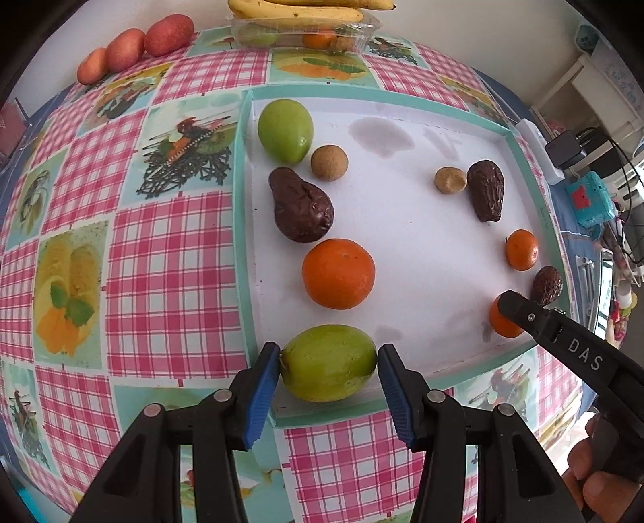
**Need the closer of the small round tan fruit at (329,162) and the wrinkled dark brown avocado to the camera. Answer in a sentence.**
The nearer to the camera, of the small round tan fruit at (329,162) and the wrinkled dark brown avocado, is the wrinkled dark brown avocado.

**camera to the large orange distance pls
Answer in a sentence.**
Along the camera's viewing axis, the large orange is 5 inches out.

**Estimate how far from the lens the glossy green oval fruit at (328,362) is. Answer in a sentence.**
The glossy green oval fruit at (328,362) lies at roughly 4 inches from the camera.

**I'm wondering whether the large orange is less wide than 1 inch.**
No.

